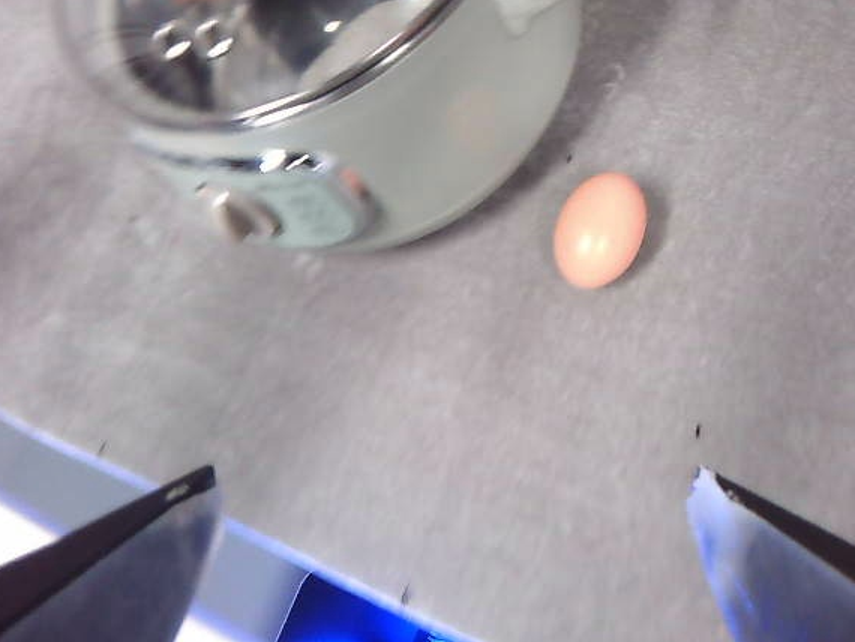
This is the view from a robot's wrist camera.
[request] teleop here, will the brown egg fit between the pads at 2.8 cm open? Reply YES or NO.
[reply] NO
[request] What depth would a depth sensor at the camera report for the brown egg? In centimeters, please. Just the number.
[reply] 32
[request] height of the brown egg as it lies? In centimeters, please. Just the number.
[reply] 4
